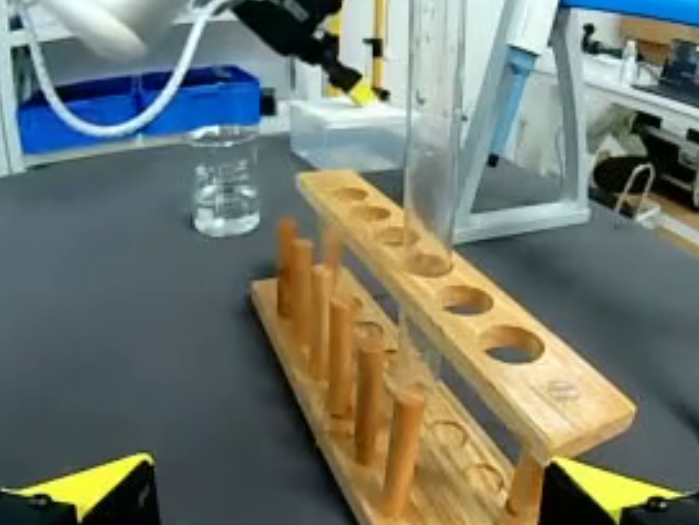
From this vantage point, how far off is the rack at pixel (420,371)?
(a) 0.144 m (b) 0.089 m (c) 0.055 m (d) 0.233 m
d
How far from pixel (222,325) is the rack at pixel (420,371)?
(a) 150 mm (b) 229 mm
a
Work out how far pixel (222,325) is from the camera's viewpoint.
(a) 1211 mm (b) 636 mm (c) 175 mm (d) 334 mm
d
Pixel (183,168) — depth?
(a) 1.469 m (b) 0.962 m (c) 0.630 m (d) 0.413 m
c
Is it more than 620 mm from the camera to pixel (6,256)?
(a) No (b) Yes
a
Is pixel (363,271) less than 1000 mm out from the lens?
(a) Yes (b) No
a
